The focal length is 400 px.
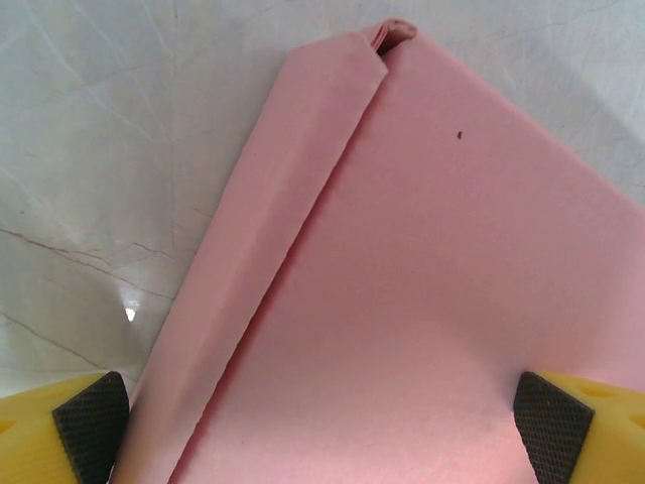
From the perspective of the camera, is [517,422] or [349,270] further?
[517,422]

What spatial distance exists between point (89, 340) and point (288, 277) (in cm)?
6.3

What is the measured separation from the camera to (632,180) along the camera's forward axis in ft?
0.446

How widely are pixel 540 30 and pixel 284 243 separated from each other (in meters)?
0.094

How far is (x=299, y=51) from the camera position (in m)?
0.077

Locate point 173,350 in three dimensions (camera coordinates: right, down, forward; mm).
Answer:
(-28, 21, 78)

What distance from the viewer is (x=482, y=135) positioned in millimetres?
66

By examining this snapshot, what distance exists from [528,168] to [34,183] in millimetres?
96

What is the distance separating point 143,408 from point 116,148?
0.180 feet

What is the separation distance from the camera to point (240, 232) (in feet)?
0.224

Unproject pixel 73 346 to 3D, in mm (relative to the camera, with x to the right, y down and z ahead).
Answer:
(-59, 25, 95)

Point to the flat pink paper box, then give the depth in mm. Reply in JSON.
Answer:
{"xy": [422, 303], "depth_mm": 73}

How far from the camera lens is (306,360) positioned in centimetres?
7.0

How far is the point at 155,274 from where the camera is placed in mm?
95

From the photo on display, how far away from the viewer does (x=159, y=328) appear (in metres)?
0.101

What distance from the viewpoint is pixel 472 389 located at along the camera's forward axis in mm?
85

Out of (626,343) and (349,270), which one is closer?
(349,270)
